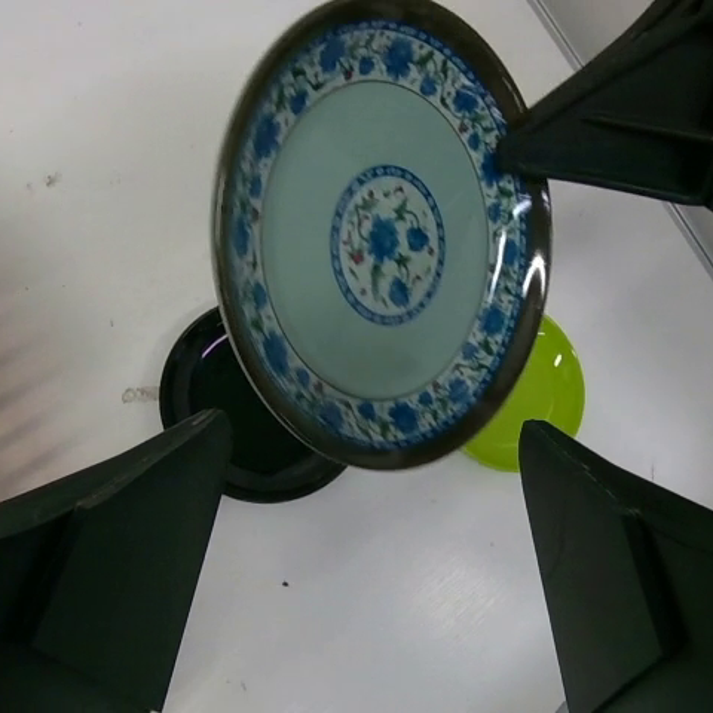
* **sideways alignment to the lime green plate near (x=548, y=394):** Right: 14 cm.
* **claw tip to the teal patterned plate near (x=383, y=260) distance:** 7 cm.
